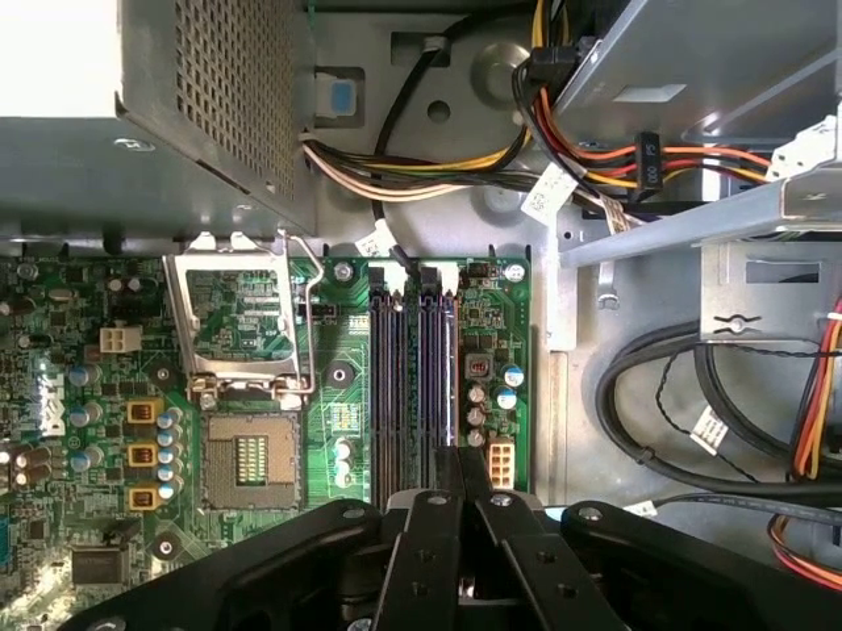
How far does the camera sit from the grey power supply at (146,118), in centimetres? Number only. 8.2
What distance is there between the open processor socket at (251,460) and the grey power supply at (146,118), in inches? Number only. 6.7
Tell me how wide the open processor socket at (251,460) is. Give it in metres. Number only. 0.040
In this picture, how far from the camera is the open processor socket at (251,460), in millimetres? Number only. 221
